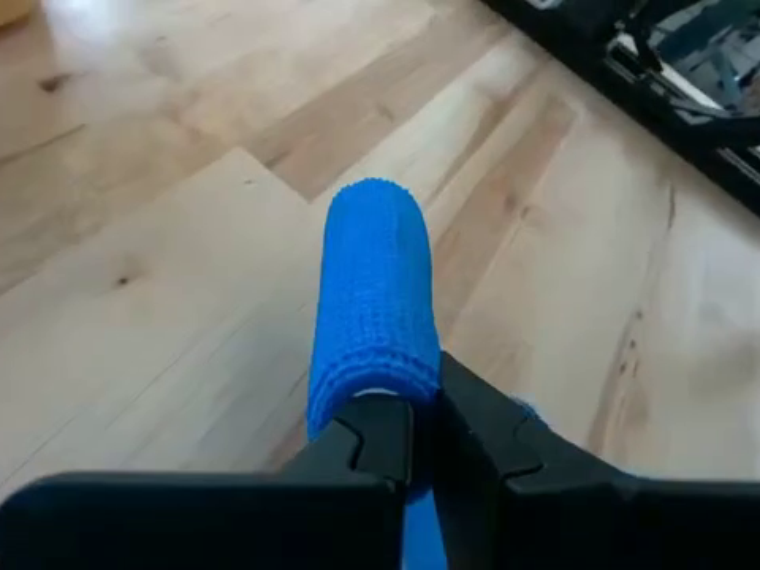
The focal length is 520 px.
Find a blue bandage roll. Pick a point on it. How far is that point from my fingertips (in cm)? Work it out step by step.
Where the fingertips would meet: pixel (408, 379), depth ≈ 11.0 cm
Blue bandage roll: pixel (377, 338), depth ≈ 9.6 cm
Ahead = object depth - fingertip depth = 9.6 - 11.0 = -1.4 cm
Right of the fingertips ≈ -0.7 cm
Down from the fingertips ≈ -1.0 cm
Total distance = √(ahead² + right² + down²) = √((-1.4)² + (-0.7)² + (-1.0)²) = 1.9 cm
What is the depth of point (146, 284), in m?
0.19
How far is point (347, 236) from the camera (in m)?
0.13
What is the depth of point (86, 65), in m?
0.23
